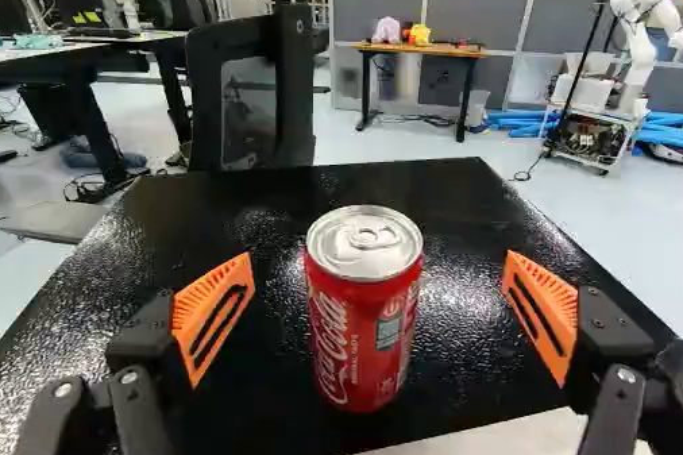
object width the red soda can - 52 mm
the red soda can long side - 115 mm
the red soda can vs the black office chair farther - the black office chair
